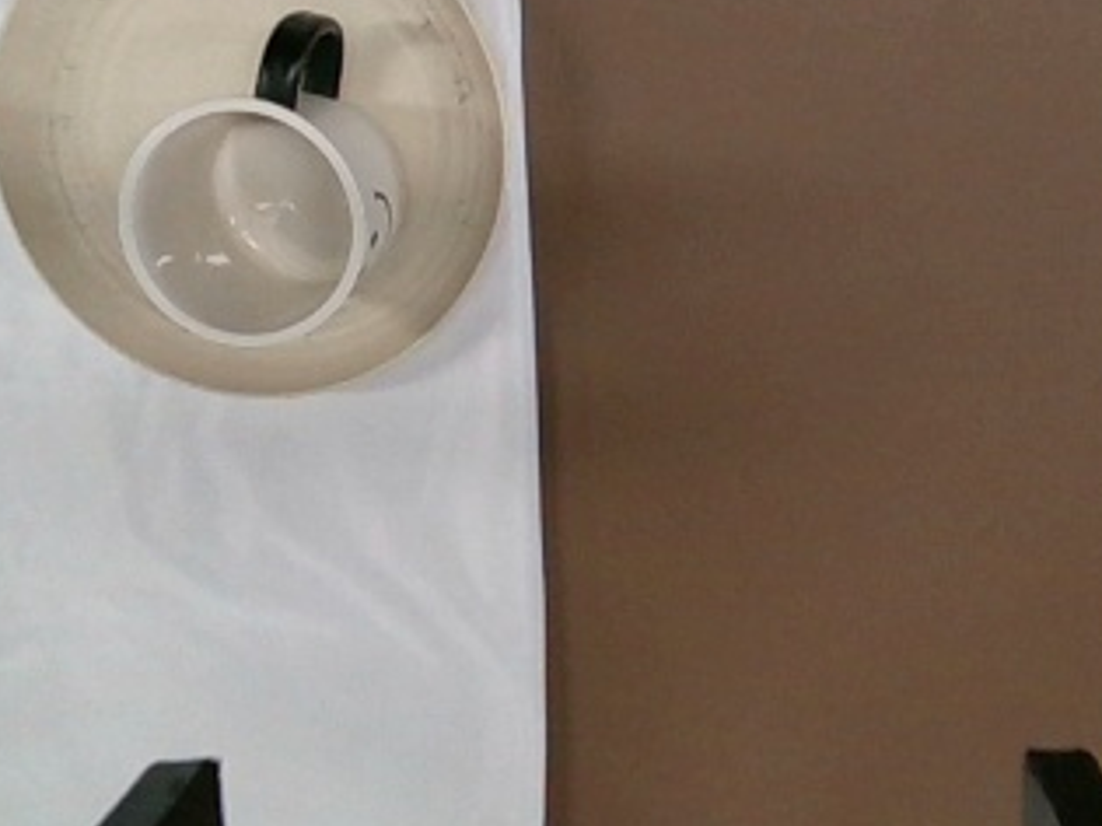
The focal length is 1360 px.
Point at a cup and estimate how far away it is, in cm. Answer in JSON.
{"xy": [260, 208], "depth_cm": 59.8}
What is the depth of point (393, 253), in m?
0.60
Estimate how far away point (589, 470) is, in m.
0.64
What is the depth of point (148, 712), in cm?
66.4
